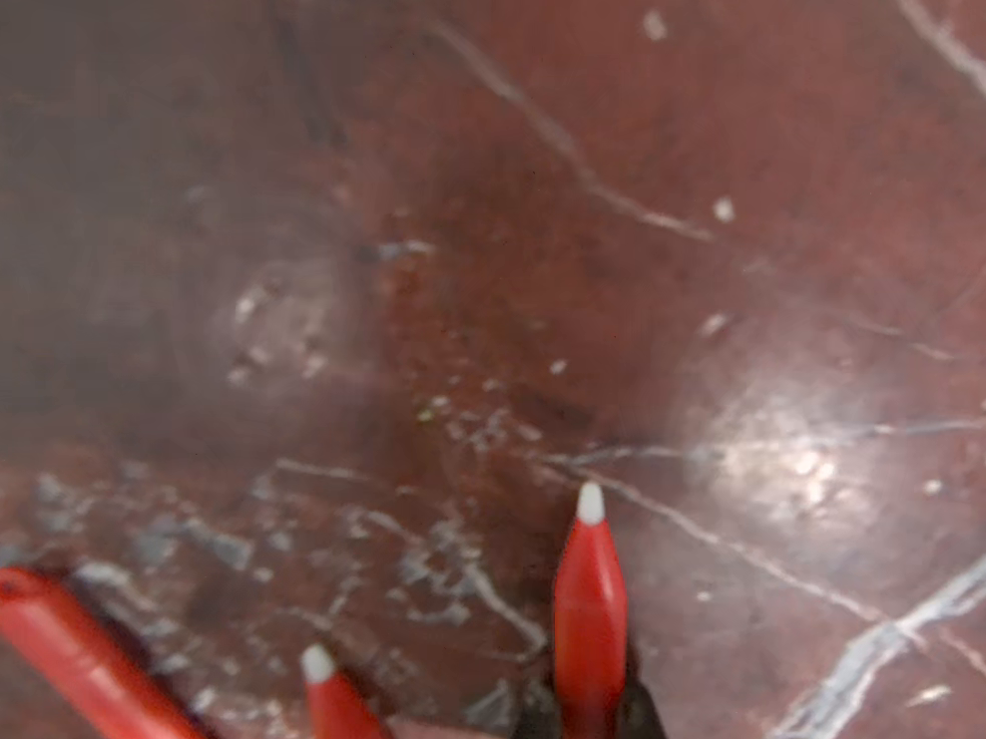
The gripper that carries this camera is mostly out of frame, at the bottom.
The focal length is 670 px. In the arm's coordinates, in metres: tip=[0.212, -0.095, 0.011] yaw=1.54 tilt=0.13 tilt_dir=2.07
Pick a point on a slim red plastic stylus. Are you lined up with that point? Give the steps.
Slim red plastic stylus: at (588, 595)
Spot straight below the gripper: (586, 708)
Offset right in the picture ~ 0.000 m
Offset up in the picture ~ 0.023 m
Picture right, in the arm's axes = (cos(yaw), sin(yaw)) = (cos(1.54), sin(1.54)) = (0.031, 1.000)
Picture up, in the arm's axes = (-sin(yaw), cos(yaw)) = (-1.000, 0.031)
Move = offset right * picture right + offset up * picture up = 0.000 * (0.031, 1.000) + 0.023 * (-1.000, 0.031) = (-0.023, 0.001) m
New position = tip + move = (0.212, -0.095) + (-0.023, 0.001) = (0.189, -0.094) m
Length of the move = sqrt((-0.023)**2 + 0.001**2) = 0.023 m
Lined up (within 0.02 m)? 0.023 >= 0.02, so no
